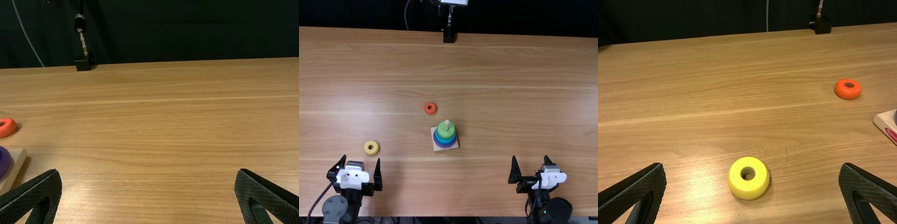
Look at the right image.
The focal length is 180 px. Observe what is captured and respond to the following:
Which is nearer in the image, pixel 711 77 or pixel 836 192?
pixel 836 192

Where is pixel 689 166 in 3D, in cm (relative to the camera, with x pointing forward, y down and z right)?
(23.8, 7.2, -7.7)

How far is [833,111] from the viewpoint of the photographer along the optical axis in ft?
0.99

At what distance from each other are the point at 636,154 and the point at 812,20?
574mm

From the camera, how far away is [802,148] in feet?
0.82

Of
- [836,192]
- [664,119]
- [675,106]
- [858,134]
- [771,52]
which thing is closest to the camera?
[836,192]

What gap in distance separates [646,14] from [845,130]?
2.066 feet

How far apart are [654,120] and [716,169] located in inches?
5.83

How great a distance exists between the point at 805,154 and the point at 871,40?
0.44m

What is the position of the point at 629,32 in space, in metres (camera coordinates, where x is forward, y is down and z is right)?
(0.581, -0.253, -0.384)

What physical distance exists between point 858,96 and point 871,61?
161 millimetres

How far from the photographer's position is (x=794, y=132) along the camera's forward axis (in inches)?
10.74

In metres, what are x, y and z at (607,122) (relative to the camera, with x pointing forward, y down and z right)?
(0.305, 0.019, -0.239)

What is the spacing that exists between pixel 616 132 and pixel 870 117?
402mm

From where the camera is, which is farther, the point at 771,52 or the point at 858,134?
the point at 771,52

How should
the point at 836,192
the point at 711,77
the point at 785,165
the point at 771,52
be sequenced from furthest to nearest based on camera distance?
the point at 771,52 → the point at 711,77 → the point at 785,165 → the point at 836,192

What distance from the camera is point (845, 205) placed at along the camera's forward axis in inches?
7.65

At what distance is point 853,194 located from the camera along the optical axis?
7.0cm

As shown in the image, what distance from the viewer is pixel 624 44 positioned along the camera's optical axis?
0.56 m

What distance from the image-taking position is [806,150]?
24.8 centimetres

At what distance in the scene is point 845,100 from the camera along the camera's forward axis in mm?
320

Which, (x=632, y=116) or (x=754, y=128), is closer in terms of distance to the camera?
(x=754, y=128)

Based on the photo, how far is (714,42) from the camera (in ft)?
1.73
